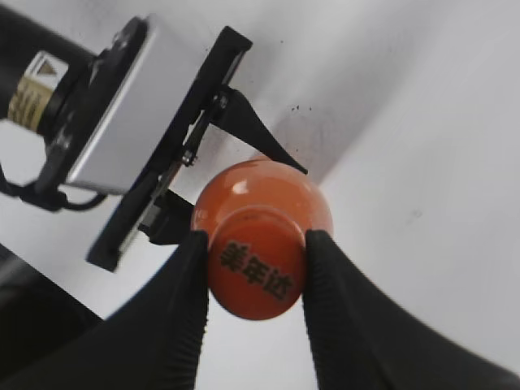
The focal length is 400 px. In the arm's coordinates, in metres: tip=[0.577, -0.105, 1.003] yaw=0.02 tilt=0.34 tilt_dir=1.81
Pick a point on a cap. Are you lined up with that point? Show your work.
Cap: pixel (256, 279)
Where the gripper would land: (258, 264)
Error right in the image ≈ 0.000 m
Error up in the image ≈ -0.002 m
Image right, in the arm's axes = (cos(yaw), sin(yaw)) = (cos(0.02), sin(0.02)) = (1.000, 0.020)
Image up, in the arm's axes = (-sin(yaw), cos(yaw)) = (-0.020, 1.000)
Move = error right × image right + error up × image up = 0.000 × (1.000, 0.020) + (-0.002) × (-0.020, 1.000) = (0.000, -0.002) m
Target = tip + move = (0.577, -0.105) + (0.000, -0.002) = (0.577, -0.107) m
Distance to move = √(0.000² + (-0.002)²) = 0.002 m
Lined up (within 0.02 m)? 0.002 < 0.02, so yes
